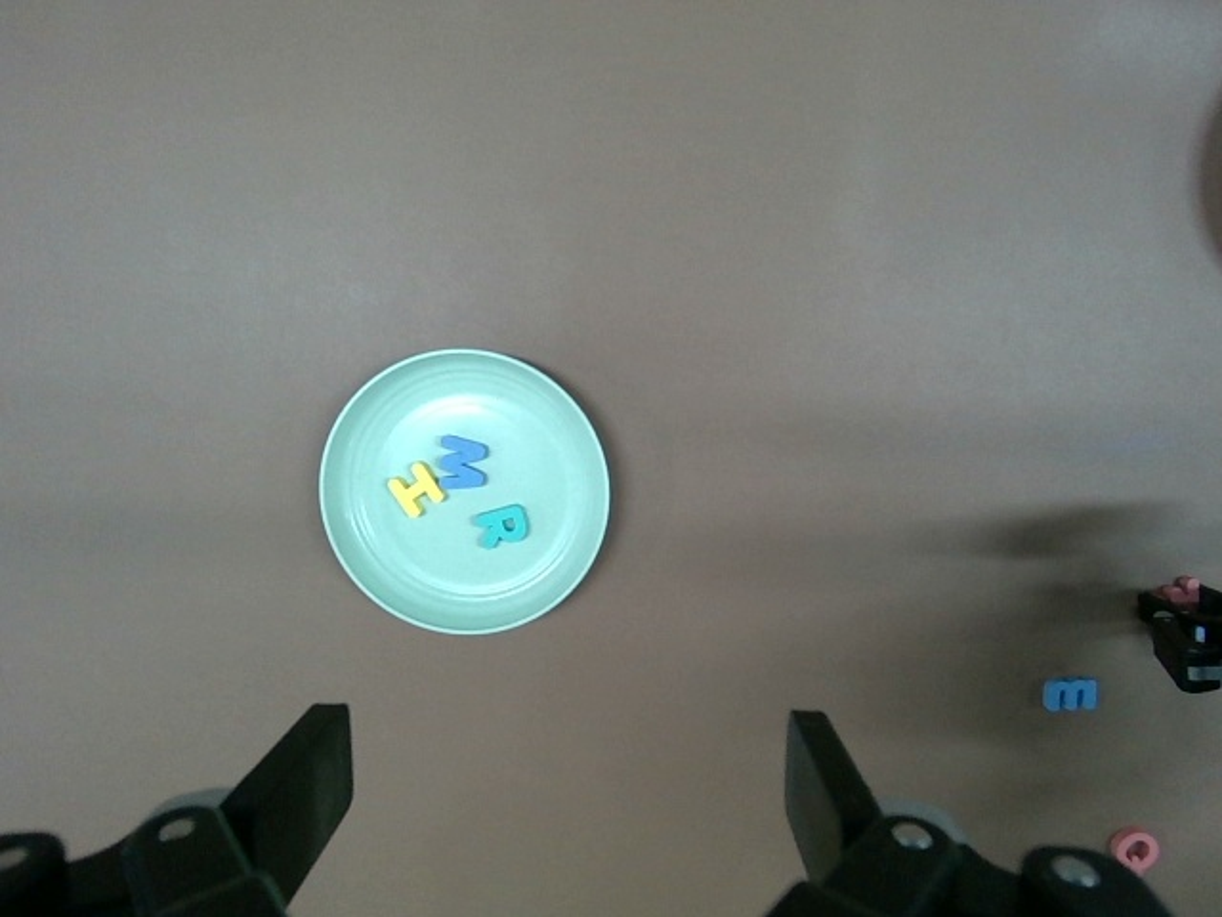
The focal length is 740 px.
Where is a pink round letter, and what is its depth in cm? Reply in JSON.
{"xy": [1137, 845], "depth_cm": 57.9}
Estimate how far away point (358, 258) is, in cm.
50.9
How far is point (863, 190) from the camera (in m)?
0.507
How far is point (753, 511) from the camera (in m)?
0.539
